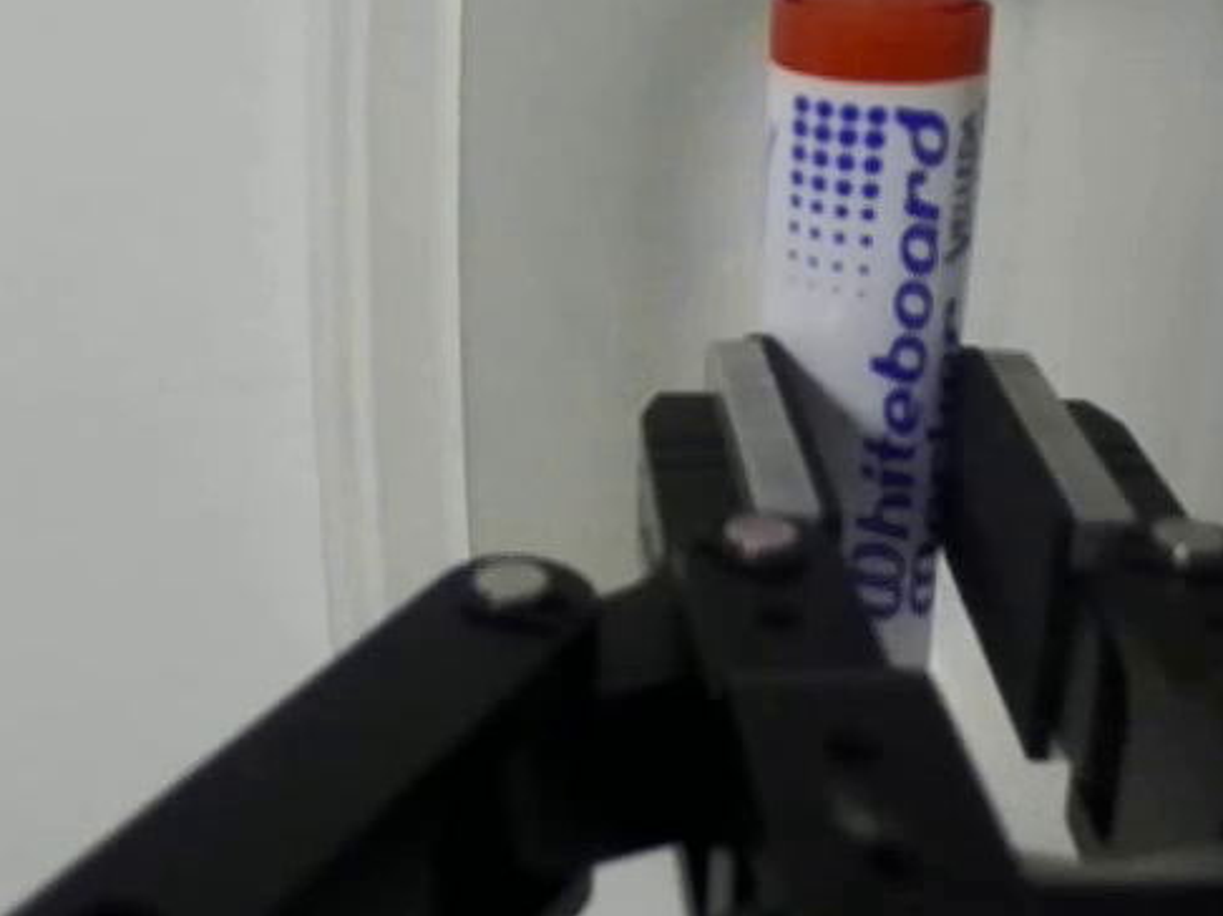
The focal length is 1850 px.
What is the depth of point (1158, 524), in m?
0.135
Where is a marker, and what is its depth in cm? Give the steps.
Position in the image: (876, 235)
Endpoints: (764, 306), (954, 322)
Apparent span = √((954 − 764)² + (322 − 306)²) = 191 px
Physical span ≈ 1.7 cm
Distance = focal length × physical span / apparent span = 1850 × 1.7 / 191 = 16.5 cm
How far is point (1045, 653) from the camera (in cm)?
14.1
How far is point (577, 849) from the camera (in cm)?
12.4
